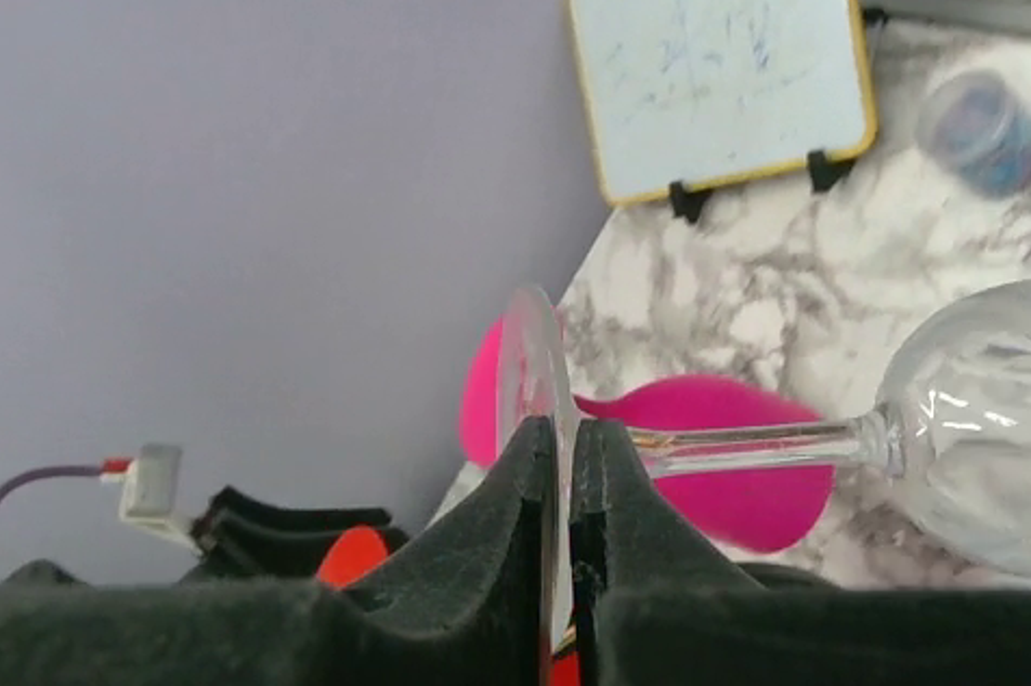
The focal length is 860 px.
The actual length of the small jar located at 975,128 is close to 78 millimetres.
Along the camera's viewing axis, the small jar located at 975,128 is 492 millimetres out.
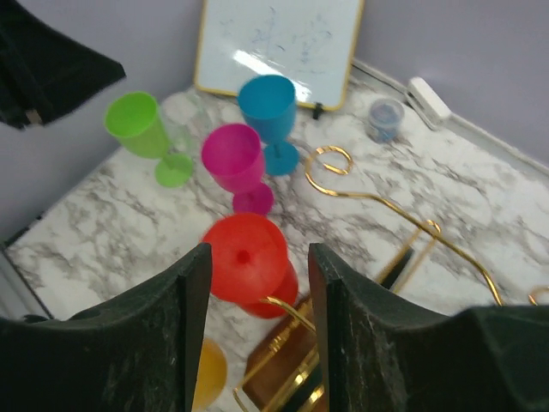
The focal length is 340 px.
Along the camera's viewing axis, the small jar located at 386,115 is 578 millimetres out.
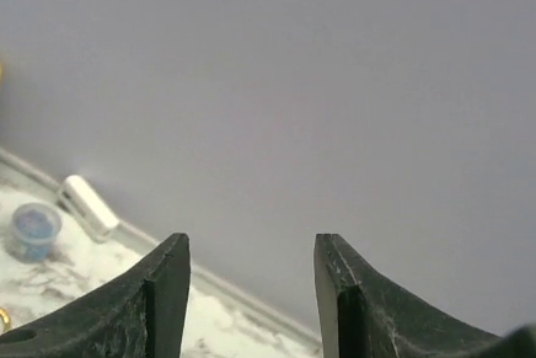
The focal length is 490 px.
Along the camera's viewing axis, the small jar located at 36,223 is 616 millimetres out.
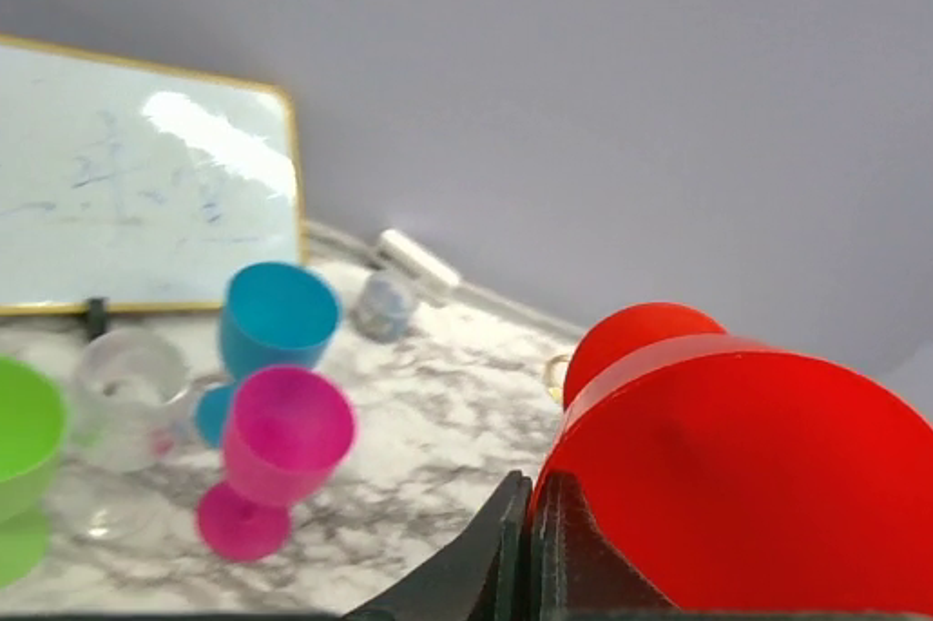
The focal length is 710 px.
Along the camera's viewing axis, the whiteboard located at 142,180 is 605 millimetres out.
